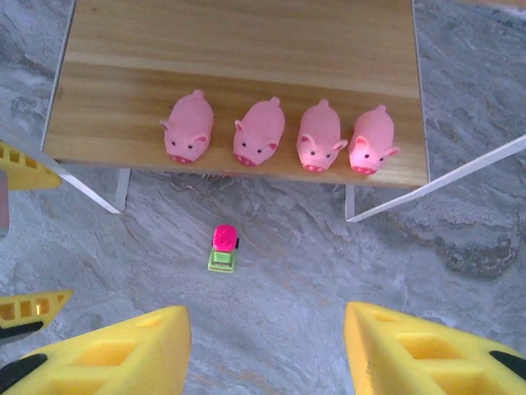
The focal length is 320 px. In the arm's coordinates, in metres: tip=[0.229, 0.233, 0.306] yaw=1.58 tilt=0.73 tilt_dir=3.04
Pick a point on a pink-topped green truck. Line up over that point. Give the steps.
Pink-topped green truck: at (222, 249)
Going straight down, the gripper lands at: (242, 298)
Gap right in the image ~ -0.024 m
Gap up in the image ~ 0.052 m
Image right, in the arm's axes = (cos(yaw), sin(yaw)) = (cos(1.58), sin(1.58)) = (-0.009, 1.000)
Image up, in the arm's axes = (-sin(yaw), cos(yaw)) = (-1.000, -0.009)
Move = gap right * image right + gap up * image up = -0.024 * (-0.009, 1.000) + 0.052 * (-1.000, -0.009) = (-0.052, -0.024) m
Target = tip + move = (0.229, 0.233) + (-0.052, -0.024) = (0.177, 0.209) m
Length of the move = sqrt((-0.052)**2 + (-0.024)**2) = 0.057 m
Lined up before the move (within 0.02 m)? 0.057 >= 0.02, so no
